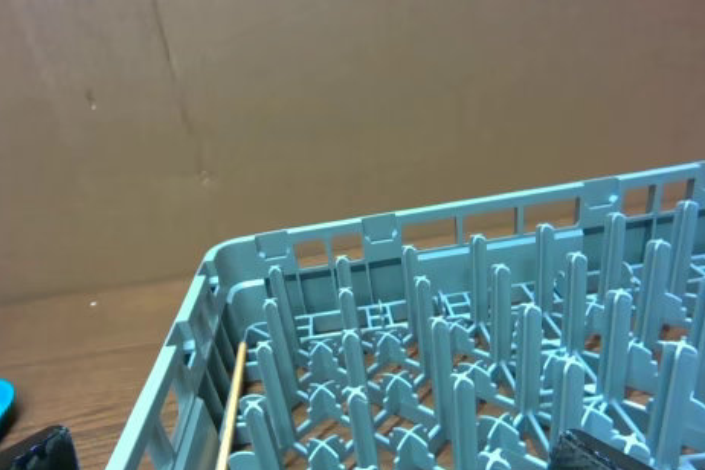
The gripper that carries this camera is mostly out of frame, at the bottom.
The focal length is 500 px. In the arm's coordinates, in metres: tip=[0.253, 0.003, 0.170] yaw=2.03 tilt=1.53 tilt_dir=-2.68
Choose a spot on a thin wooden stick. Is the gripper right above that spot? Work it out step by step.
Thin wooden stick: at (228, 444)
Spot straight below the gripper: below the picture
Gap right in the picture ≈ -0.084 m
Gap up in the picture ≈ 0.169 m
Picture right, in the arm's axes = (cos(yaw), sin(yaw)) = (cos(2.03), sin(2.03)) = (-0.443, 0.896)
Picture up, in the arm's axes = (-sin(yaw), cos(yaw)) = (-0.896, -0.443)
Move = gap right × picture right + gap up × picture up = -0.084 × (-0.443, 0.896) + 0.169 × (-0.896, -0.443) = (-0.114, -0.150) m
Target = tip + move = (0.253, 0.003) + (-0.114, -0.150) = (0.139, -0.147) m
Distance to move = √((-0.114)² + (-0.150)²) = 0.188 m
Lined up (within 0.02 m)? 0.188 ≥ 0.02, so no
